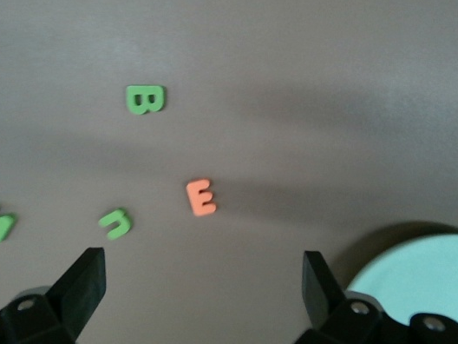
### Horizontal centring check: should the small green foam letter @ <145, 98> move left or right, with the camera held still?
Right.

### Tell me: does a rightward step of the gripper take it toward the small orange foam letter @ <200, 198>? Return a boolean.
False

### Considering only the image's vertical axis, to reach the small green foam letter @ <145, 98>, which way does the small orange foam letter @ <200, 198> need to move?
Up.

